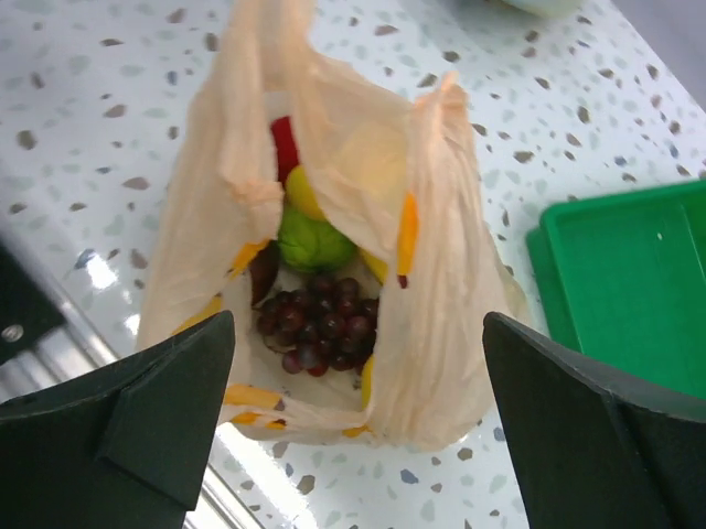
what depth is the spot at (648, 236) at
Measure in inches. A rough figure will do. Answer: 20 inches or so.
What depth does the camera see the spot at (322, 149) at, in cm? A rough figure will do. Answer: It's 27 centimeters away.
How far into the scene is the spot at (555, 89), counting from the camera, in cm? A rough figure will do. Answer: Somewhere near 51 centimeters.
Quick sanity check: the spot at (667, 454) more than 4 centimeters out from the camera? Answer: yes
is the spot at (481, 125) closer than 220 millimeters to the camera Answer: no
